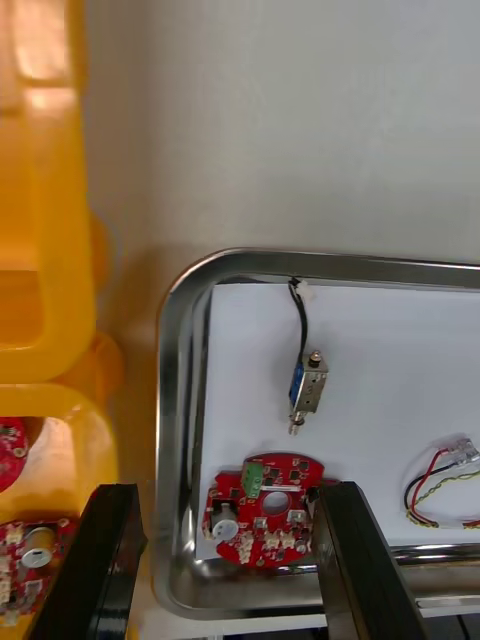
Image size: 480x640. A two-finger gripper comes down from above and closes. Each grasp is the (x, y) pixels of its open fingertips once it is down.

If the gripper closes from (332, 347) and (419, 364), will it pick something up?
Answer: No

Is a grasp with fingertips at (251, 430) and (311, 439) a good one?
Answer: No

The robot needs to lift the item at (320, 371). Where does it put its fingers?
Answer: [[269, 393], [329, 396]]

